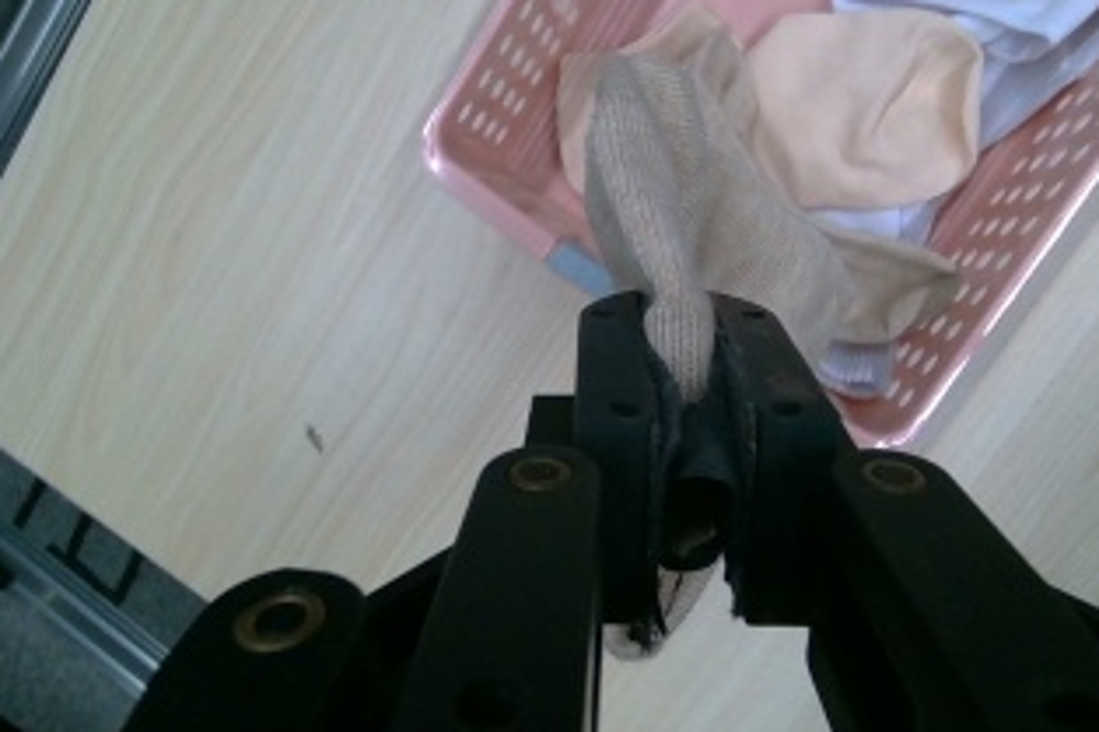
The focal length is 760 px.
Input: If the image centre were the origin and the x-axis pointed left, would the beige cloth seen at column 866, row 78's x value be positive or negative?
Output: negative
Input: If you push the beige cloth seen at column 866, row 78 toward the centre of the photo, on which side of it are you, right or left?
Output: right
